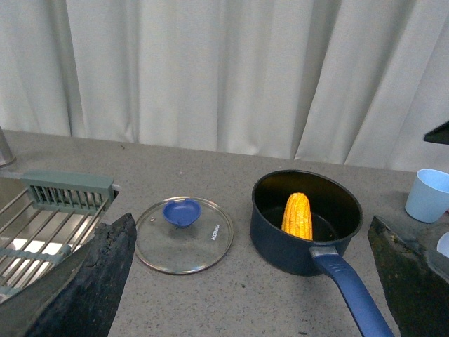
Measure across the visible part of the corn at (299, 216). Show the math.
Physical size ≈ 4.2 cm
Endpoints: (283, 216), (311, 216)
Size in the image = 311 - 283 = 28 px
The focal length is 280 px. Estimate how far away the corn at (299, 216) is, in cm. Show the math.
Depth = focal length * physical size / size in the image = 280 * 4.2 / 28 = 42.0 cm
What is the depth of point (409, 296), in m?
0.08
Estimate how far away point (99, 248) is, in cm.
7.7
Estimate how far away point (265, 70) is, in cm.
60.4
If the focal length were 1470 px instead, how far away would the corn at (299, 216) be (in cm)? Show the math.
Depth = focal length * physical size / size in the image = 1470 * 4.2 / 28 = 220.5 cm
